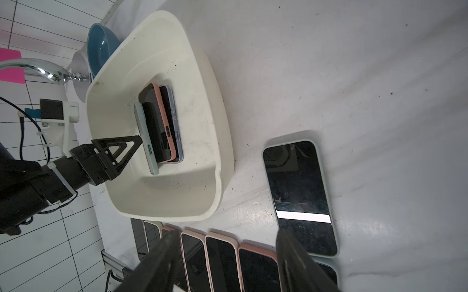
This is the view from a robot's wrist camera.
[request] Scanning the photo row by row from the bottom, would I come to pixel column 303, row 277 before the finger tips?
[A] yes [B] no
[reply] [A] yes
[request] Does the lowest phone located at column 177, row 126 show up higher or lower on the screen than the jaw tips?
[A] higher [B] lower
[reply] [A] higher
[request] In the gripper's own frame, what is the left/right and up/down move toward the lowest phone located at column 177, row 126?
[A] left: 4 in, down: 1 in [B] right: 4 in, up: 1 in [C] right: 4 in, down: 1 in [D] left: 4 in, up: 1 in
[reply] [A] left: 4 in, down: 1 in
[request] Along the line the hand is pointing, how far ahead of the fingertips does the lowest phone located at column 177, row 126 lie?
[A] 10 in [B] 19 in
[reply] [A] 10 in
